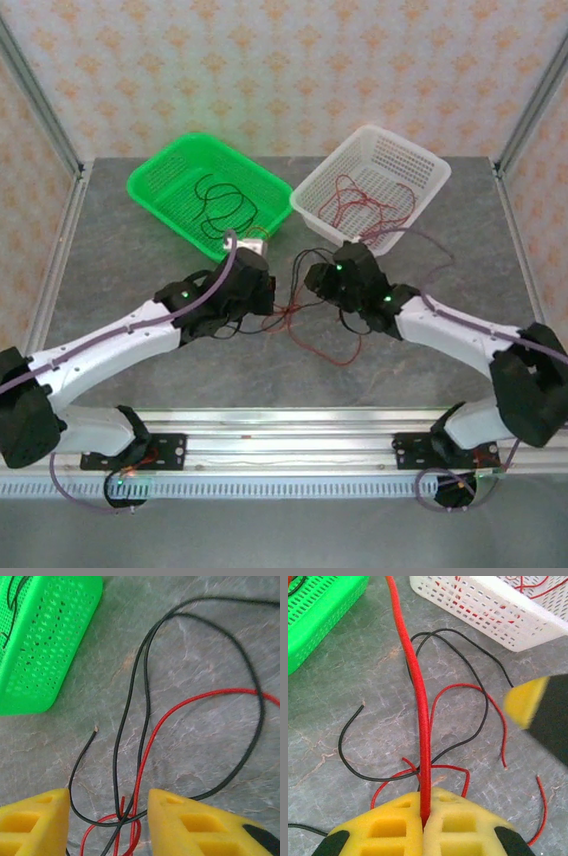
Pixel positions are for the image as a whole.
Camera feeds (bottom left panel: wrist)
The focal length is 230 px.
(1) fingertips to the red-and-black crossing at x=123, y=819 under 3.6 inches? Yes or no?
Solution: no
